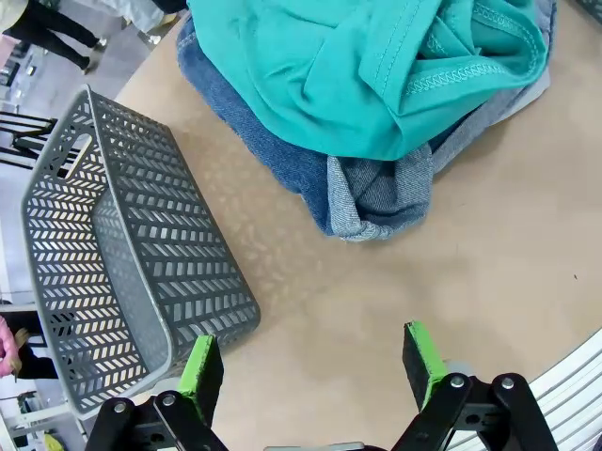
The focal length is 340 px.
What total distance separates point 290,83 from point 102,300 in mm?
377

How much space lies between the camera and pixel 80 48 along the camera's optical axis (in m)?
2.321

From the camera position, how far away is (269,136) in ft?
0.701

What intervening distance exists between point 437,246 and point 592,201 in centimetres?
14.1

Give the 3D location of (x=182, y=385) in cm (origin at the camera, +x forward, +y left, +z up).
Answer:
(9.9, 3.9, -5.2)

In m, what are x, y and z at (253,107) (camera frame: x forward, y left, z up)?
(0.210, 0.030, 0.077)

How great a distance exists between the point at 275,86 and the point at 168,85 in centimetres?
28.0

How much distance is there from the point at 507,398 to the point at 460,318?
180mm

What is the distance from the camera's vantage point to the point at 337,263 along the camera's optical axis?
0.956ft

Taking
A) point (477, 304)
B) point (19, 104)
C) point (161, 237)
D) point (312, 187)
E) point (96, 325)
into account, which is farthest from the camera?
point (19, 104)

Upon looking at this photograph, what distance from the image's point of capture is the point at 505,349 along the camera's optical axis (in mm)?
224

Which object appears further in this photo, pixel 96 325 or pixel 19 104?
pixel 19 104

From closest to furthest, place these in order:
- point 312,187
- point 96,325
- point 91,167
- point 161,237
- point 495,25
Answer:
point 495,25 → point 312,187 → point 161,237 → point 96,325 → point 91,167

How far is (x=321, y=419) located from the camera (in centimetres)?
28.8

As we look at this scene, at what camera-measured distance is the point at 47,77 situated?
2739mm

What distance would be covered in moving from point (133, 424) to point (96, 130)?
271 millimetres

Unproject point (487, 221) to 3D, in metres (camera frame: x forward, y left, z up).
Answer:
(0.238, -0.147, 0.005)

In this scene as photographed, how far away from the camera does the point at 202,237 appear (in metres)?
0.314

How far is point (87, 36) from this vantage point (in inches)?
82.75

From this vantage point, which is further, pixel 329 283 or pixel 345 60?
pixel 329 283

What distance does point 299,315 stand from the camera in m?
0.304

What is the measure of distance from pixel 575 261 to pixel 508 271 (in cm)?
6.0

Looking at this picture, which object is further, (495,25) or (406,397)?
(406,397)
